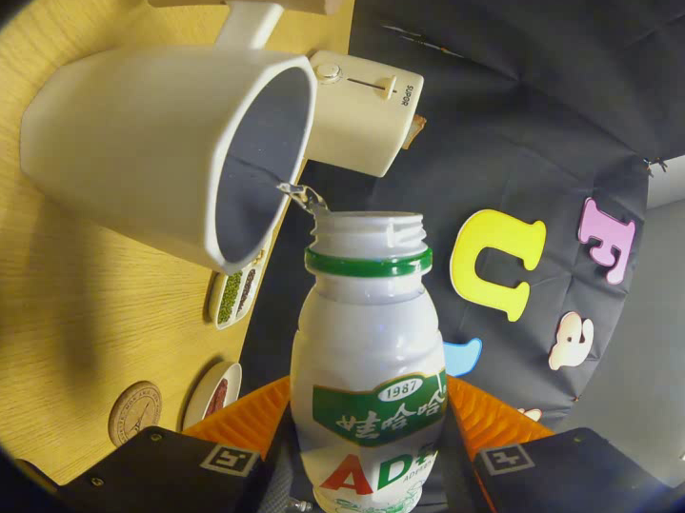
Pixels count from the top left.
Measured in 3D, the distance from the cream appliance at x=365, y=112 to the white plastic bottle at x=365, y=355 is 32.9 centimetres.
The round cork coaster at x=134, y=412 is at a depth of 17.6 centimetres.
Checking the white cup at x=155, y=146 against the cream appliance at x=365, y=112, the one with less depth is the white cup.
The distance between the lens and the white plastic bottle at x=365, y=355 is 8.5 centimetres.
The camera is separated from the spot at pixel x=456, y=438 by 8.5 centimetres.
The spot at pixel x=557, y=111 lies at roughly 69.8 centimetres from the camera.
